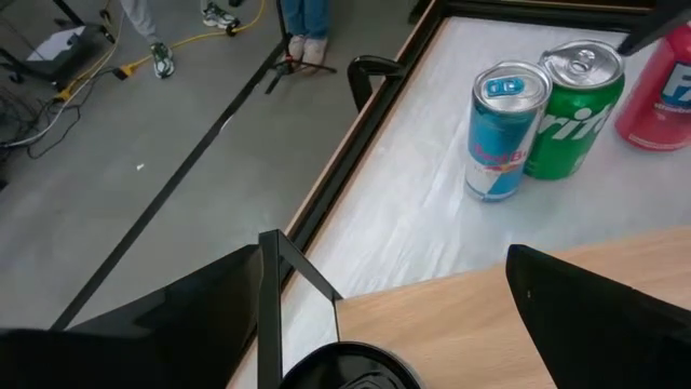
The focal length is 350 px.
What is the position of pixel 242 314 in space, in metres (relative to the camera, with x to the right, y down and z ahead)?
(-0.028, 0.031, 0.092)

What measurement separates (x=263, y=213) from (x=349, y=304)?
1.300m

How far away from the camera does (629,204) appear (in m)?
0.319

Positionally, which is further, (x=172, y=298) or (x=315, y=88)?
(x=315, y=88)

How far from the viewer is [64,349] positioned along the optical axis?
0.141ft

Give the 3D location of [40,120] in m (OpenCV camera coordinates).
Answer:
(-2.097, -0.524, 2.351)

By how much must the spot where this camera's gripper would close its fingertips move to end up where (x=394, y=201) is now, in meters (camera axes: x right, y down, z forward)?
(0.040, -0.015, 0.269)

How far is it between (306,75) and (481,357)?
74.00 inches

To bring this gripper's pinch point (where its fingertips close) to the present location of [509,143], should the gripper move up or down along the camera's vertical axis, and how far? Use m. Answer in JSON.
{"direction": "up", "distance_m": 0.061}

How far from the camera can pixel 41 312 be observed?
1.552 metres

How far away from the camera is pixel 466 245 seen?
336mm

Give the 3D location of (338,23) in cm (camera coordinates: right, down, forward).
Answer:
(-6.1, -105.0, 209.6)

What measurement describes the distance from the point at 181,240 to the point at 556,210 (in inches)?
61.80

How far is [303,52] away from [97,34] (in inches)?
74.58

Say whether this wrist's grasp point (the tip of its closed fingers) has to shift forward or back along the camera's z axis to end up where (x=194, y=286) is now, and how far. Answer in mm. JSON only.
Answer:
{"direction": "back", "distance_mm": 34}

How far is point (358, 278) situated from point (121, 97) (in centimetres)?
252.8

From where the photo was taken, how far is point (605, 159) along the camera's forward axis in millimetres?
347

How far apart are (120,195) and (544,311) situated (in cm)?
213.0

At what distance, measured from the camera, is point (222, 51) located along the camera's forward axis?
2238 millimetres

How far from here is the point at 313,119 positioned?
5.719 ft

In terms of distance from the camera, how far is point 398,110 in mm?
443

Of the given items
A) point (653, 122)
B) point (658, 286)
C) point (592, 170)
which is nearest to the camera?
point (658, 286)

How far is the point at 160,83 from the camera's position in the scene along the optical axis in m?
2.225

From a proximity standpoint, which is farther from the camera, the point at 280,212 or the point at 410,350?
the point at 280,212

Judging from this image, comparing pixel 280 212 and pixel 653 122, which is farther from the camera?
pixel 280 212

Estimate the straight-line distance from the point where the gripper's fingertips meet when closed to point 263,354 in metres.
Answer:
0.079

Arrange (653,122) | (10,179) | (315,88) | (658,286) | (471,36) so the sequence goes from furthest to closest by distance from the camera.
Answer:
1. (10,179)
2. (315,88)
3. (471,36)
4. (653,122)
5. (658,286)
